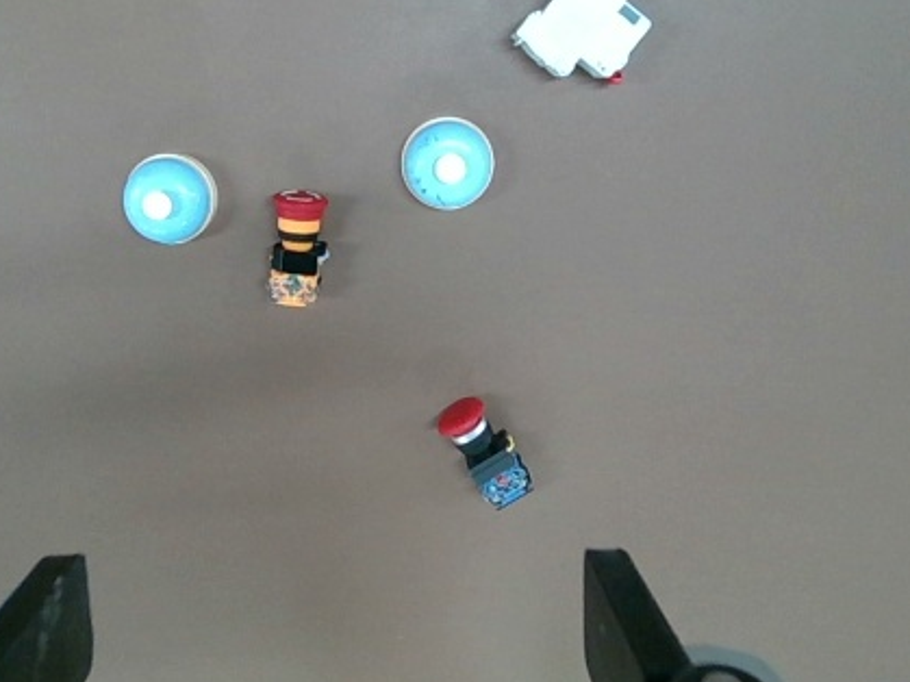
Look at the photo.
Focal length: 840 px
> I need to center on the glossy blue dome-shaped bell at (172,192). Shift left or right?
left
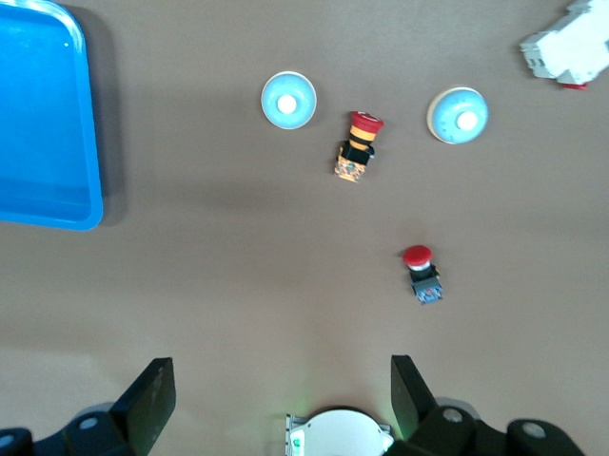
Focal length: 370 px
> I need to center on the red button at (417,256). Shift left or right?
right
